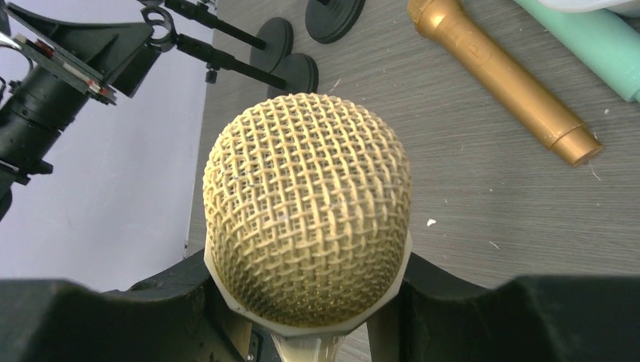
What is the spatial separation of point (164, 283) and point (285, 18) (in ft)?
1.925

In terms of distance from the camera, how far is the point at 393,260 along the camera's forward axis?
0.079 m

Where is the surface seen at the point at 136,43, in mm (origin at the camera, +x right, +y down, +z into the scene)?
(-192, -144, 349)

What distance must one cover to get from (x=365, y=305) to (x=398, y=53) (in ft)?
1.270

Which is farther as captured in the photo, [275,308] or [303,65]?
[303,65]

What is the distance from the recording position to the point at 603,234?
9.92 inches

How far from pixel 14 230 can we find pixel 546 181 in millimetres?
834

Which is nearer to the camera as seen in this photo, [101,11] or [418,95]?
[418,95]

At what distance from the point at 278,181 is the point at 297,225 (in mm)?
10

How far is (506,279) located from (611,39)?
20.0 centimetres

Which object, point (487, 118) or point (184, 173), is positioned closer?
point (487, 118)

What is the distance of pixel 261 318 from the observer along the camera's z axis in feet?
0.263

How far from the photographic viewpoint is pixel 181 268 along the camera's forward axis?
88 mm

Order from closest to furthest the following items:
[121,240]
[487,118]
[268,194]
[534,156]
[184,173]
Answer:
[268,194], [534,156], [487,118], [121,240], [184,173]

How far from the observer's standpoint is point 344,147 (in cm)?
7.7

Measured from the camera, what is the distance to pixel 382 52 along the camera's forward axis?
0.427m

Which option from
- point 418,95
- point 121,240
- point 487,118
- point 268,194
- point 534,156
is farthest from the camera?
point 121,240

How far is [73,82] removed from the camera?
1.130ft

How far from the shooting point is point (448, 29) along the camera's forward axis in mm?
327

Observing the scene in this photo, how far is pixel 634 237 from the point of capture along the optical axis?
24.0 centimetres

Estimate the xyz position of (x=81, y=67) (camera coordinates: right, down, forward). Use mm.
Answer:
(-240, -115, 333)

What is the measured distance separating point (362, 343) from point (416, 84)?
1.005 feet

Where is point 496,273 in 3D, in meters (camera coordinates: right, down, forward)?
(0.158, 0.083, 0.300)
